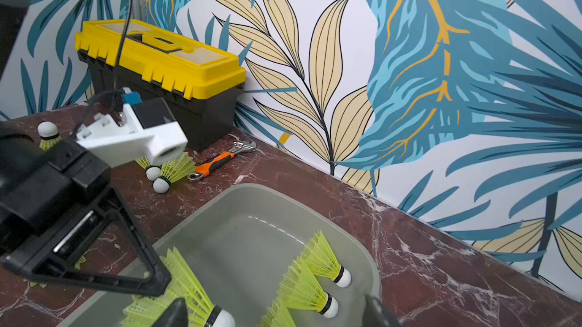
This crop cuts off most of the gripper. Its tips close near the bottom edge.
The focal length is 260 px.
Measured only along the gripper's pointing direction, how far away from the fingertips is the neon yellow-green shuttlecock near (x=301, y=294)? 15.7 centimetres.
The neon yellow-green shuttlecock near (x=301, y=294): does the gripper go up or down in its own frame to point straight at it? Down.
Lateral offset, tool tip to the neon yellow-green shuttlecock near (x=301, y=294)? Right: 3.3 centimetres.
